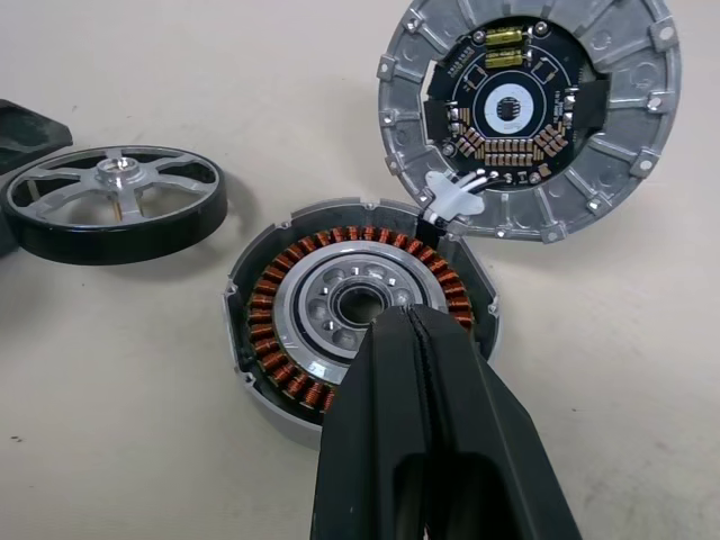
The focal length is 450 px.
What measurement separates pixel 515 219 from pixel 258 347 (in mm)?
102

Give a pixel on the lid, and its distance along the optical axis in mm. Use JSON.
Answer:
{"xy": [530, 113], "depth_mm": 150}

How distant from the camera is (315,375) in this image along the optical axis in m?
0.142

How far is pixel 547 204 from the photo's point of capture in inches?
6.06

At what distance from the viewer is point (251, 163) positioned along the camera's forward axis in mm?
234

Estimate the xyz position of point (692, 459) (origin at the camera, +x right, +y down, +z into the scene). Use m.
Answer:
(0.115, 0.065, 0.150)

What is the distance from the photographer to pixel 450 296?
163mm

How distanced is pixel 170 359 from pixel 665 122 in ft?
0.596

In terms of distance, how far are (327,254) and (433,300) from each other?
4.4 cm

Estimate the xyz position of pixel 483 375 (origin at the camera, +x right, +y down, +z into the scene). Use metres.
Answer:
(0.020, 0.016, 0.068)

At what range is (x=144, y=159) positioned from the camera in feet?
0.685

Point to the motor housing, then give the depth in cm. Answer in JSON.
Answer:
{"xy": [338, 297], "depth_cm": 15.9}

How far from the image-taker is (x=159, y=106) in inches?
10.40

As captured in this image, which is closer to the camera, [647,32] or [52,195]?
[647,32]

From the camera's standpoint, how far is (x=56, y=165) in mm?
195

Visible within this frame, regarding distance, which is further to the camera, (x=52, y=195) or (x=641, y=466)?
(x=52, y=195)

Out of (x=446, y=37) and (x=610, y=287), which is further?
(x=610, y=287)

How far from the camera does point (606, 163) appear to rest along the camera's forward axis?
5.53 inches

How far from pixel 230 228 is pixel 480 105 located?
12.1 cm
